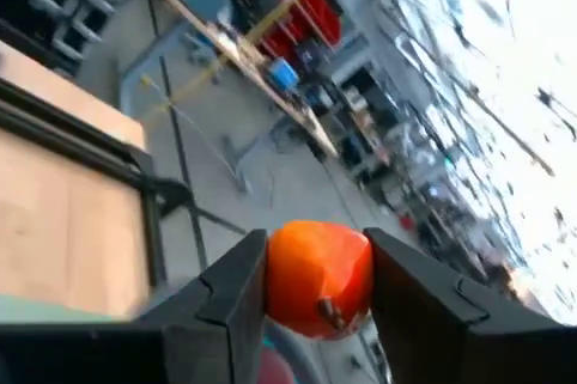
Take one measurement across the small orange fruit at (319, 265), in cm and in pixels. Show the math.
True size ≈ 2.6 cm
Edge pixels: (319, 223), (319, 337)
Size in the image = 337 − 223 = 114 px
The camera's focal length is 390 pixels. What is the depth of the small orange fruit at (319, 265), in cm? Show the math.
Distance = focal length × true size ÷ size in the image = 390 × 2.6 ÷ 114 = 8.9 cm
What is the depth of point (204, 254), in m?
2.287
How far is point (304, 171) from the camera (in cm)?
498.8
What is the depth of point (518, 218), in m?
4.681
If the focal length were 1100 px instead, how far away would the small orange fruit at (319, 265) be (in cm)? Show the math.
Distance = focal length × true size ÷ size in the image = 1100 × 2.6 ÷ 114 = 25.1 cm
